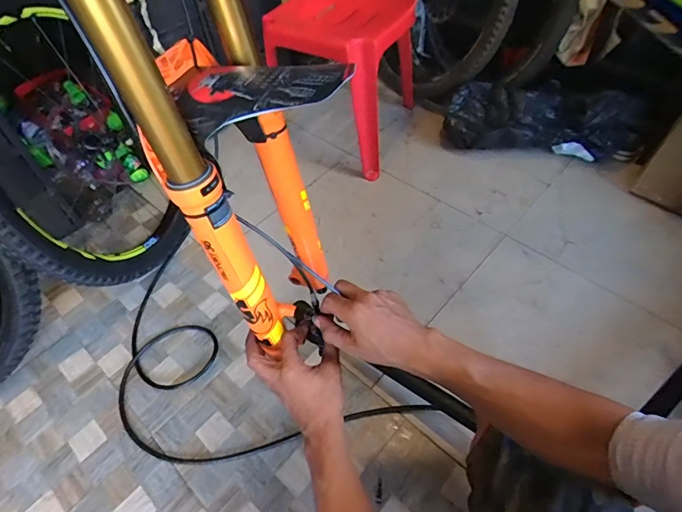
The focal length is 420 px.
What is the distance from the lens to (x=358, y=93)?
1221 millimetres

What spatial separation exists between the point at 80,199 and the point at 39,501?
84.0 centimetres

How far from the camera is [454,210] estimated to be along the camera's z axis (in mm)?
1295

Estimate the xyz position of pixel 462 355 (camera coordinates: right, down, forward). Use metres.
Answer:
(0.140, 0.115, 0.489)

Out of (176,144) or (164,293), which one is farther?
(164,293)

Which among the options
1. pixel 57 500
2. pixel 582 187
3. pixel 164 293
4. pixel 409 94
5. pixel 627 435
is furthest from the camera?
pixel 409 94

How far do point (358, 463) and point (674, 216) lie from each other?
3.731ft

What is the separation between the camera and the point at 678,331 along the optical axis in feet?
3.211

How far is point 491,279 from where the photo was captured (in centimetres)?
113.0

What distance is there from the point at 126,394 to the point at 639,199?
1504 mm

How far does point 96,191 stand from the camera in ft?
4.431

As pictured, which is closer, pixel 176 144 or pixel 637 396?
pixel 176 144

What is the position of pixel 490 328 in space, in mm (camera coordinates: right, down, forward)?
(375, 182, 1068)

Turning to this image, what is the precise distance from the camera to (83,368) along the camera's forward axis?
3.433 feet

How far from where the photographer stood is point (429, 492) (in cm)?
83.3

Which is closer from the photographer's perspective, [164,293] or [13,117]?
[164,293]

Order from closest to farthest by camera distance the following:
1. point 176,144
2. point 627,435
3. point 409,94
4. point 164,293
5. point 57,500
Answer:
point 176,144, point 627,435, point 57,500, point 164,293, point 409,94

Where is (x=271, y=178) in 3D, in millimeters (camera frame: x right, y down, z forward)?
(-90, -100, 550)

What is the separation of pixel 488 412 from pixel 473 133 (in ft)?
3.631

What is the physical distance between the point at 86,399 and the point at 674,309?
4.922 ft

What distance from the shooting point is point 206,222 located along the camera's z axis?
417 mm

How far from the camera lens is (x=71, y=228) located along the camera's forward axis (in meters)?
1.304

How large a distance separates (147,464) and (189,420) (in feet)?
0.373
